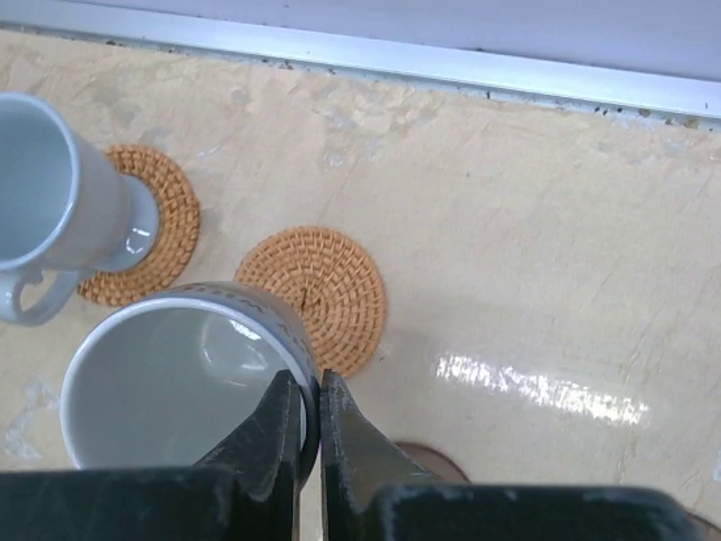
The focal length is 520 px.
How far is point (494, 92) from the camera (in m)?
0.313
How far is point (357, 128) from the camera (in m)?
0.320
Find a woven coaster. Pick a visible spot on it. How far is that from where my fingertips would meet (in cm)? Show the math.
Where the fingertips would meet: pixel (311, 382), depth: about 14.9 cm
Woven coaster: pixel (313, 267), depth: about 31.4 cm
Ahead = object depth - fingertip depth = 31.4 - 14.9 = 16.5 cm
Right of the fingertips: about -0.1 cm
Down from the fingertips: about -5.0 cm
Distance = sqrt(ahead^2 + right^2 + down^2) = sqrt(16.5^2 + (-0.1)^2 + (-5.0)^2) = 17.2 cm
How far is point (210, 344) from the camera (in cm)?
18.7
